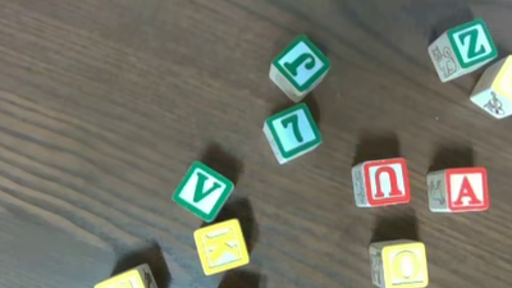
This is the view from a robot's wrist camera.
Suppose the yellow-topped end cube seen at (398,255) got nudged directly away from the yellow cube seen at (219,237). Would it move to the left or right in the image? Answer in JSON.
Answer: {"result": "right"}
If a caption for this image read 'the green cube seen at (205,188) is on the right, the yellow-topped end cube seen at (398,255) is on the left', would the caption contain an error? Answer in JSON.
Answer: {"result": "yes"}
